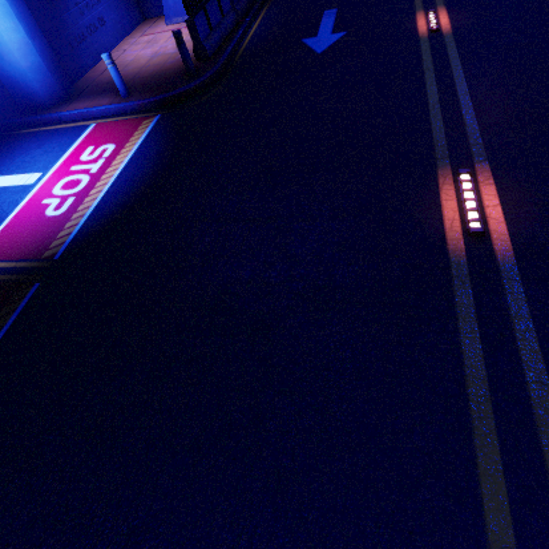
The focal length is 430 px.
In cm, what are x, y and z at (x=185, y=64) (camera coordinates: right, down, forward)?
(-213, -502, 951)

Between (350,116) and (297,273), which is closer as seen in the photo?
(297,273)

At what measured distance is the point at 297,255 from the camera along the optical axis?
5.45 metres

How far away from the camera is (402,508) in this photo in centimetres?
353

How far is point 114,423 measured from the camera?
4540mm

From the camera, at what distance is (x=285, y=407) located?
4.24 meters

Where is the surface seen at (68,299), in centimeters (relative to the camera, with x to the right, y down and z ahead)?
(-285, 31, 589)

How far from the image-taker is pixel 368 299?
479 cm

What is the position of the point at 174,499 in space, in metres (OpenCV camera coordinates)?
(-0.87, 1.91, 3.95)

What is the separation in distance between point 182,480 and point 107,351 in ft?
6.12

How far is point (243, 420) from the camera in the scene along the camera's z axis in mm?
4248

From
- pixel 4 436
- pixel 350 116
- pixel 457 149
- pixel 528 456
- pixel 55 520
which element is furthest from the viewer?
pixel 350 116

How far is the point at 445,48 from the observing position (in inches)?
321

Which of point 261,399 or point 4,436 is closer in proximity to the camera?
point 261,399

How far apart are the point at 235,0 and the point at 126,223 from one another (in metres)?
8.84

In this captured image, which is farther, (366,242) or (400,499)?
(366,242)

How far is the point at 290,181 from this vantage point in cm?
649

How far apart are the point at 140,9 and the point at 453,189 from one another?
1400 cm

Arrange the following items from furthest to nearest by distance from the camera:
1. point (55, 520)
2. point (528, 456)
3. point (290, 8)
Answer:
point (290, 8) > point (55, 520) > point (528, 456)

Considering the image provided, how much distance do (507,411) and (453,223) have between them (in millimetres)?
2268

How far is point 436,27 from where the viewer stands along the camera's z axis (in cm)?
870

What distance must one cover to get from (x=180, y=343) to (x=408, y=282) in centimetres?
267

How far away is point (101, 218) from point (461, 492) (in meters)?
6.13
